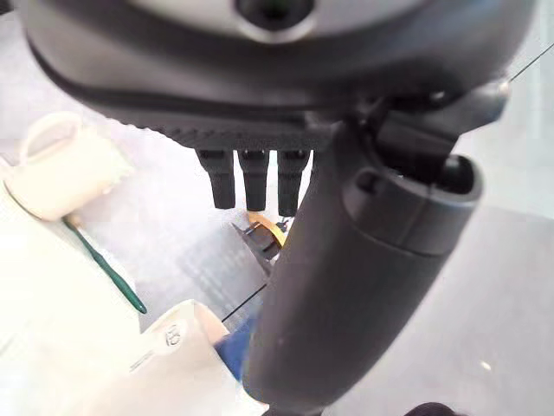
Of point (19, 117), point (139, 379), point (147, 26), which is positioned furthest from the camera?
point (19, 117)

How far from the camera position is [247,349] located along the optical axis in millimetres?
100

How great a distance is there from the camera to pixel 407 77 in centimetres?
4.0

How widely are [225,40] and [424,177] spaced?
0.042 meters

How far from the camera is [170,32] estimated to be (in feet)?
0.125

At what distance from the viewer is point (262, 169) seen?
148 mm

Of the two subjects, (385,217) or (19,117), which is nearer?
(385,217)

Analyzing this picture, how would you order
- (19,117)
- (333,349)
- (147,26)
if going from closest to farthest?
(147,26) < (333,349) < (19,117)

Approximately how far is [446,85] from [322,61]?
20mm

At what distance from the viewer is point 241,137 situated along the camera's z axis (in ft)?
0.246

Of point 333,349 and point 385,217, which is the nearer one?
point 385,217

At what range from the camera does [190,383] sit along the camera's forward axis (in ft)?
0.364

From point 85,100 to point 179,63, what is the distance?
0.026m

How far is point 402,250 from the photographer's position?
0.050 meters

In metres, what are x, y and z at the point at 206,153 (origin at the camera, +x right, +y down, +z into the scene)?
(-0.033, -0.030, 0.121)

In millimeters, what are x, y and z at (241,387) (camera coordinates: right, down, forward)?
(-15, 71, 109)

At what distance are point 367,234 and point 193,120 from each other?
0.042 m

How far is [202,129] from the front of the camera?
6.0cm

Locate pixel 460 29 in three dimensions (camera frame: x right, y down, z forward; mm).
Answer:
(24, -25, 34)

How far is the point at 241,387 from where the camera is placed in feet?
0.355

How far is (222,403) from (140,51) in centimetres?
12.4

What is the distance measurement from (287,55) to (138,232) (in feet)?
1.526
